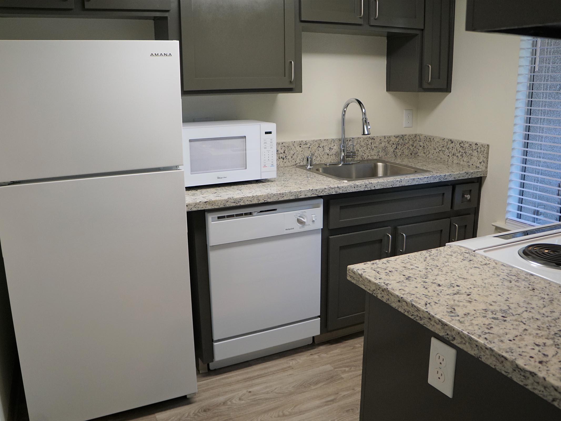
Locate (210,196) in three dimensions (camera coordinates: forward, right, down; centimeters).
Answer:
(220, -31, -6)

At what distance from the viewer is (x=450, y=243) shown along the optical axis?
1547 millimetres

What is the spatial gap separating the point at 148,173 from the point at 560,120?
209 cm

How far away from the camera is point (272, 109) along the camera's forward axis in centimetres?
289

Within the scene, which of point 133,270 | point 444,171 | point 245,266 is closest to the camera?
point 133,270

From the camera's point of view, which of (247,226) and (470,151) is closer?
(247,226)

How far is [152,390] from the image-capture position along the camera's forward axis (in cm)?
213

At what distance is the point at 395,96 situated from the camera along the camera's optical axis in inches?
129

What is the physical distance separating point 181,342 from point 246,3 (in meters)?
1.60

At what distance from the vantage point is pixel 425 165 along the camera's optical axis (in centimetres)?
302

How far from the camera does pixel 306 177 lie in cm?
266

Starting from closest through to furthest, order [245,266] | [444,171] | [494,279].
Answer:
[494,279] → [245,266] → [444,171]

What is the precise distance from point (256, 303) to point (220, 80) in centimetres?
110

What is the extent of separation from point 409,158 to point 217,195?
63.1 inches

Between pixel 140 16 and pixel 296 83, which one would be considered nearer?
pixel 140 16

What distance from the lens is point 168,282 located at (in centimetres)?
205

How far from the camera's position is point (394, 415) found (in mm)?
1299

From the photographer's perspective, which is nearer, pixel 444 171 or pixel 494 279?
pixel 494 279

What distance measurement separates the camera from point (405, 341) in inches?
48.2

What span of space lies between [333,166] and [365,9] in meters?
0.91

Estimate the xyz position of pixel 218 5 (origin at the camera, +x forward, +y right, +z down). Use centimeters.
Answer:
(228, -29, -95)

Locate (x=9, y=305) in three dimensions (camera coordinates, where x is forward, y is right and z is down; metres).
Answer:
(2.46, -1.35, 0.47)

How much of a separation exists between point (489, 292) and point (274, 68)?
5.60 feet
